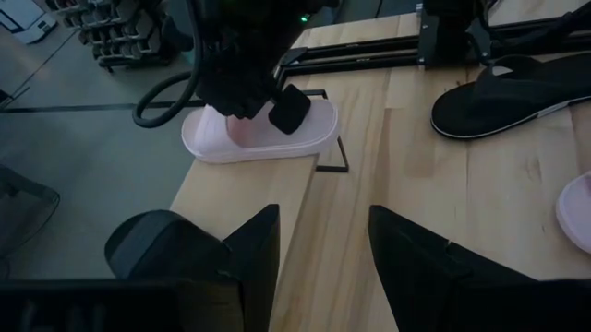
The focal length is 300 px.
### Which object lies further away from the lens, the pink slide at (x=263, y=139) or the point at (x=86, y=95)?
A: the point at (x=86, y=95)
B: the pink slide at (x=263, y=139)
A

### How far off is the point at (x=162, y=182) from whoever took this picture?
A: 3.95 meters
B: 1.96 meters
B

### Find the depth of the point at (x=215, y=130).
A: 0.39 meters
B: 1.08 meters
C: 0.65 meters
D: 1.80 meters
A

### Please tell me the depth of the point at (x=299, y=109) as seen from the camera.
A: 0.65 meters
B: 0.37 meters
C: 1.15 meters
B

### Estimate how far the pink slide at (x=263, y=139) lies from the point at (x=306, y=146) in the physical scene.
A: 0.03 meters
B: 0.01 meters
C: 0.06 meters
D: 0.13 meters
C

